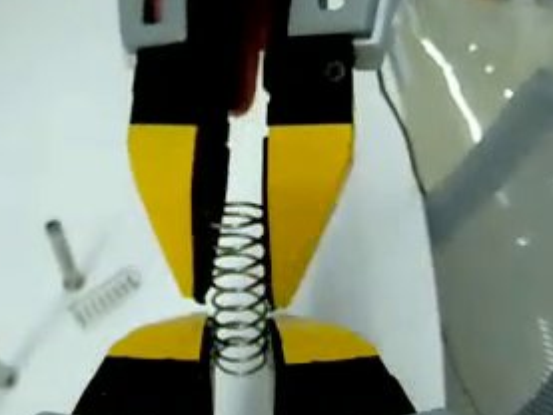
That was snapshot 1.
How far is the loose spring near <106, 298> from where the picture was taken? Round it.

0.26 meters.

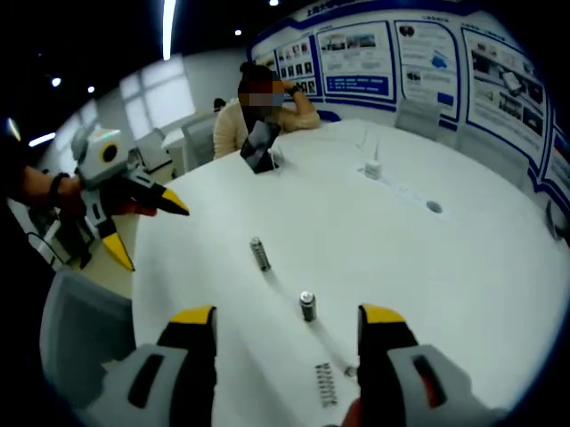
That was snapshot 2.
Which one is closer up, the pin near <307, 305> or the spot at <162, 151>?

The pin near <307, 305>.

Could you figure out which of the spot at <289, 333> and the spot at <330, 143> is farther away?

The spot at <330, 143>.

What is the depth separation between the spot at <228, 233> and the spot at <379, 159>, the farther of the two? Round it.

0.15 meters.

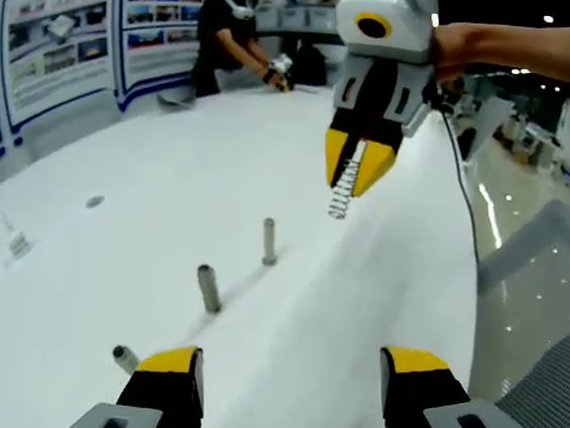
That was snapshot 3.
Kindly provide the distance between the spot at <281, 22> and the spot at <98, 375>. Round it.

2.85 meters.

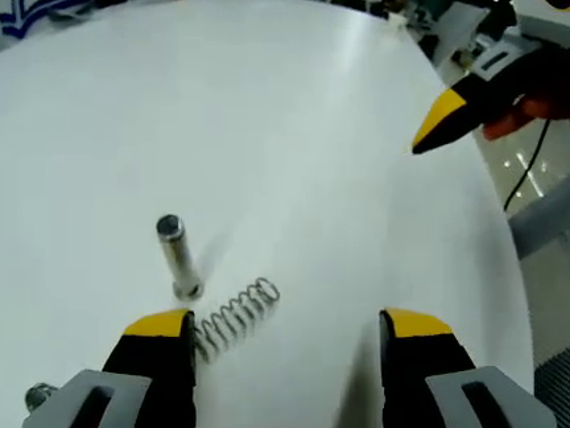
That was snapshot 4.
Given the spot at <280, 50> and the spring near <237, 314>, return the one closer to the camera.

The spring near <237, 314>.

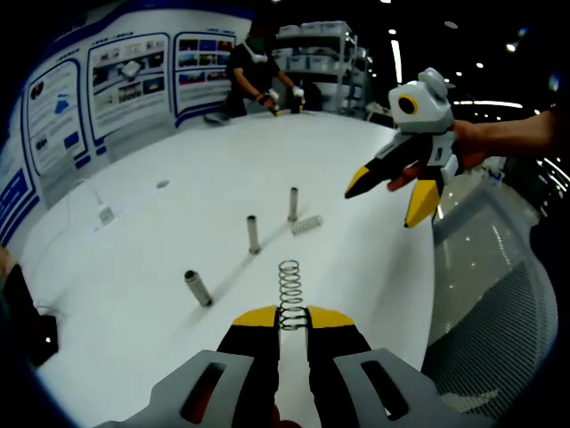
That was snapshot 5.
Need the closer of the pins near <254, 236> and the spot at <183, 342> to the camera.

The spot at <183, 342>.

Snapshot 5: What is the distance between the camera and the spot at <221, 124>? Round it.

0.98 meters.

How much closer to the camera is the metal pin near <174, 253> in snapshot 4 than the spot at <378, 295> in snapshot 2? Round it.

0.10 meters.

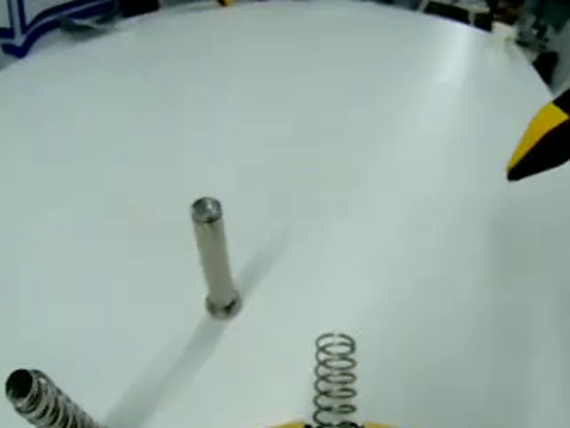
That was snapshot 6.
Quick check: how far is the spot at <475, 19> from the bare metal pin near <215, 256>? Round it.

5.91 meters.

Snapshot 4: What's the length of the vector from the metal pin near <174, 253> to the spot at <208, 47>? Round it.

0.41 meters.

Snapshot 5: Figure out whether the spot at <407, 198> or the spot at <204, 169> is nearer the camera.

The spot at <407, 198>.

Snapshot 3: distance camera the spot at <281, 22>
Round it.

2.12 meters.

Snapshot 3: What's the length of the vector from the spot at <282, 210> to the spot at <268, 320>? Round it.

0.18 meters.

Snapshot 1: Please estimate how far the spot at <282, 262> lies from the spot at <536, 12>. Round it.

5.43 meters.

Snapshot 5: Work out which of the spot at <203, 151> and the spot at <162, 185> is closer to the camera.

The spot at <162, 185>.

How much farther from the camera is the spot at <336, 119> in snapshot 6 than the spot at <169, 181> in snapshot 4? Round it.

0.13 meters.

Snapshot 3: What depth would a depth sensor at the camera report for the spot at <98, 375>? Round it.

0.16 meters.

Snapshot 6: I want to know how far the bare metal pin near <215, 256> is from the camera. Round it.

0.14 meters.

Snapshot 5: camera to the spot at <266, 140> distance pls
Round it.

0.67 meters.

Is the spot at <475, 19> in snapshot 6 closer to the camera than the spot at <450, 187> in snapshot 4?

Nope.

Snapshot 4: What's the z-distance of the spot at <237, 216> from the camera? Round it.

0.18 meters.

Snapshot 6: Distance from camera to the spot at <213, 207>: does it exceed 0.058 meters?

Yep.

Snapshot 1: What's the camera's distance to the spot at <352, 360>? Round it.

0.09 meters.

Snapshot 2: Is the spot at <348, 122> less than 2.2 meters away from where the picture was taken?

Yep.

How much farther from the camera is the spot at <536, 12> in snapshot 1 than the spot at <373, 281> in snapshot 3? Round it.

3.69 meters.

